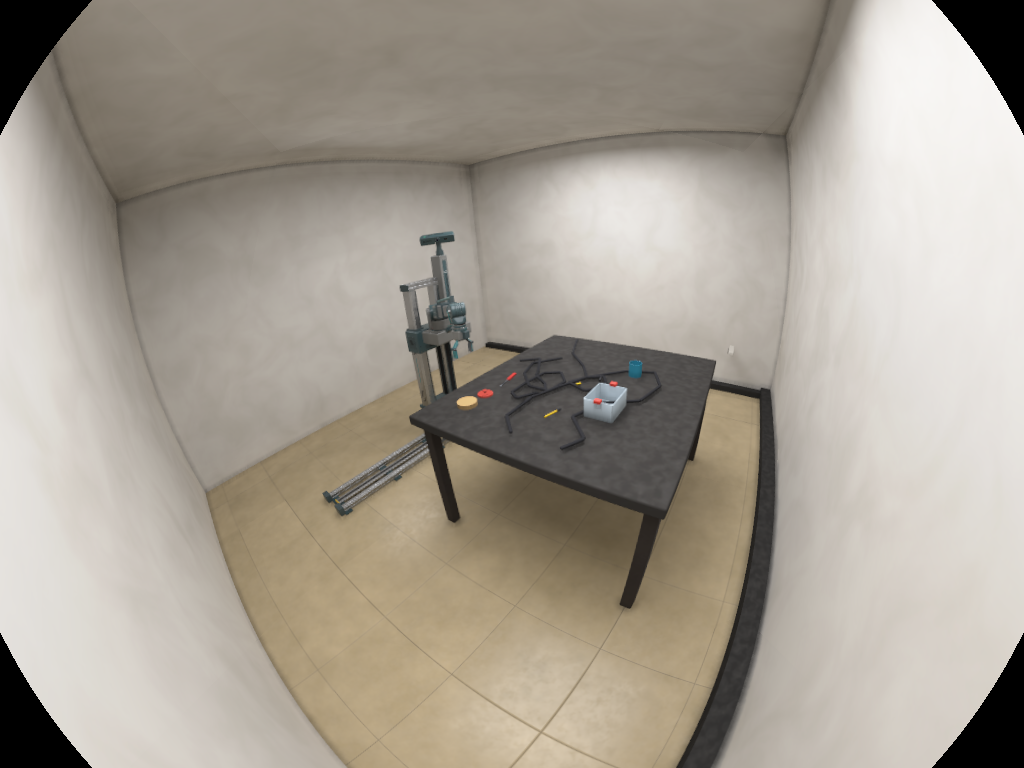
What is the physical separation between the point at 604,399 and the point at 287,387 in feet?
8.973

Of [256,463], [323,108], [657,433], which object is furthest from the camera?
[256,463]

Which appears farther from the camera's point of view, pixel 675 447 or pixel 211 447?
pixel 211 447

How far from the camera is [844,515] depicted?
637mm

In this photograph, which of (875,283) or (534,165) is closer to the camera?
(875,283)

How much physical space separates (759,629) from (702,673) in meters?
0.317

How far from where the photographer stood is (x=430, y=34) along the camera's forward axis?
91.2 centimetres

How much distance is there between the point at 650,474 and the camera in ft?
3.550

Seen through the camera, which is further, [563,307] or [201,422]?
[563,307]

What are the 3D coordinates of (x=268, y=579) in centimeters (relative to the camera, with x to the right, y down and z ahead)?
(-143.0, 114.8, 142.4)

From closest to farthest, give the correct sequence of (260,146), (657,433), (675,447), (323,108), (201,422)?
(675,447)
(657,433)
(323,108)
(260,146)
(201,422)

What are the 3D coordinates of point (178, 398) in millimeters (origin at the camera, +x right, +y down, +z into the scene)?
(-2690, 117, 1832)

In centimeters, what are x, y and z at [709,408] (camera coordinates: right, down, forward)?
(180.2, 22.4, 277.0)

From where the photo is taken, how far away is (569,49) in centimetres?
113.1

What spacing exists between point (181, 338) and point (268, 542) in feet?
5.667

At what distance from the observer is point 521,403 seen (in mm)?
1595

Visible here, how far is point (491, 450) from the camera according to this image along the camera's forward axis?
1315 millimetres

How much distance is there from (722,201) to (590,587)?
321.8 centimetres

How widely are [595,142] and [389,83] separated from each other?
232.3 cm

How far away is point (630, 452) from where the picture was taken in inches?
47.55

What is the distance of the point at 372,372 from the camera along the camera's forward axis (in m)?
3.449

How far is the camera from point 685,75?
124.8 centimetres

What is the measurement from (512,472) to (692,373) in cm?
133.4
